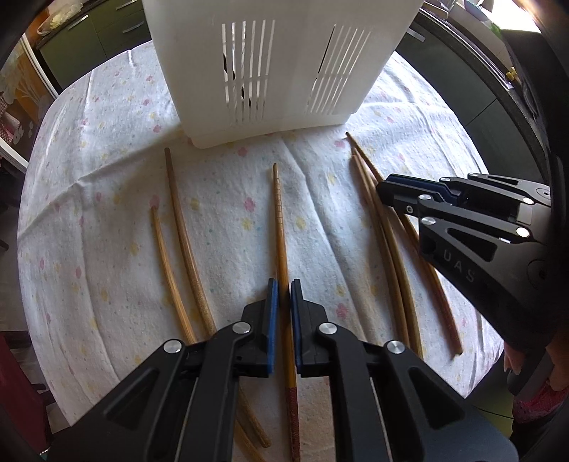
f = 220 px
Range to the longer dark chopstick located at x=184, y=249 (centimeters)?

I'd say 12.5 cm.

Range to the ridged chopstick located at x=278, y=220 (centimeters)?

I'd say 13.7 cm.

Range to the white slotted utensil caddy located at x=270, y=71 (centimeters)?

I'd say 9.4 cm.

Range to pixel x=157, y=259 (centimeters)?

I'd say 12.3 cm.

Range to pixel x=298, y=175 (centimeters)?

I'd say 14.8 cm.

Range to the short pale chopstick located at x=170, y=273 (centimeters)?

I'd say 12.1 cm.

